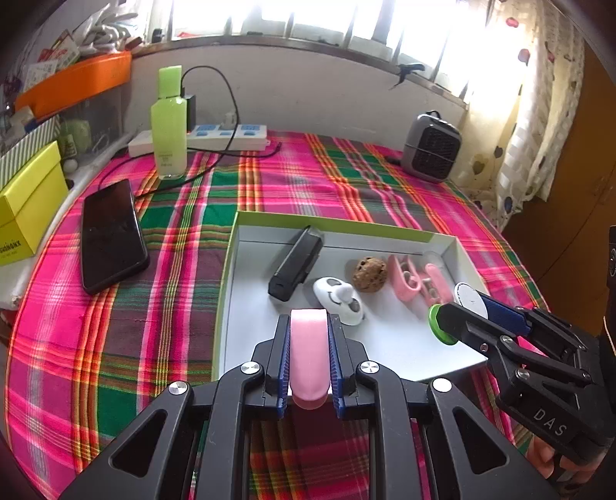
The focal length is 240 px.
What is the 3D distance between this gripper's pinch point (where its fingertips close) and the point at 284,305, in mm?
53

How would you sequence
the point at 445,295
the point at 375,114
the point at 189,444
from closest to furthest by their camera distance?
the point at 189,444 → the point at 445,295 → the point at 375,114

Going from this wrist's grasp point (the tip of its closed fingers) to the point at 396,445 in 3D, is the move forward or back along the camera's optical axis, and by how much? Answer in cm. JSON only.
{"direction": "back", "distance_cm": 8.7}

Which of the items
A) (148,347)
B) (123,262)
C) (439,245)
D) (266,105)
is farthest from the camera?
(266,105)

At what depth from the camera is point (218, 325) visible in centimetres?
12.5

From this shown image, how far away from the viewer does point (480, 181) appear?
0.599 meters

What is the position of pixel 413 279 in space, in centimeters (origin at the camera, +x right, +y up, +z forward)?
(9.7, -1.7, 20.3)

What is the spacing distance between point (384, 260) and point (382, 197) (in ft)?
0.414

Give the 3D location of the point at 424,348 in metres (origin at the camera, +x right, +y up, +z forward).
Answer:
(0.099, -0.074, 0.175)

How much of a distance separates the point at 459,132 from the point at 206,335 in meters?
0.523

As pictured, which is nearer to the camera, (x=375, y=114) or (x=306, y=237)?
(x=306, y=237)

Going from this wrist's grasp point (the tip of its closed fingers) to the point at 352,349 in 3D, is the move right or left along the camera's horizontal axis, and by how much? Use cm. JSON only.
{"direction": "right", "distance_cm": 1.8}

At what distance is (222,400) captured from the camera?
60mm

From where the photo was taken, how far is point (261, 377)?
2.95 inches

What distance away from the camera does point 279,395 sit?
70 millimetres

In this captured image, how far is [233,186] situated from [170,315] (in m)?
0.183

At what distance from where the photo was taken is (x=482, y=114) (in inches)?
18.36

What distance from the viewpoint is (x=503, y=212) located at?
0.483 meters

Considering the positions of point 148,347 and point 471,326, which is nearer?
point 471,326

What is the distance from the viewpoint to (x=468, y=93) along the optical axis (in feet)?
1.564

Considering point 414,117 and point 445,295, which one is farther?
point 414,117

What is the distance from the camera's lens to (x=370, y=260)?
193 millimetres

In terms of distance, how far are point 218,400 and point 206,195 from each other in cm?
24.5

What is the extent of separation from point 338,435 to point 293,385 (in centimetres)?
7.3

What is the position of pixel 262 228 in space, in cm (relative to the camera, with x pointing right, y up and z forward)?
(-4.0, 2.9, 20.8)

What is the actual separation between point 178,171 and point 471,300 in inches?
13.62

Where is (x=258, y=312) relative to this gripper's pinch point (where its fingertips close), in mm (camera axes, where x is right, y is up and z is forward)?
(-36, -4, 41)
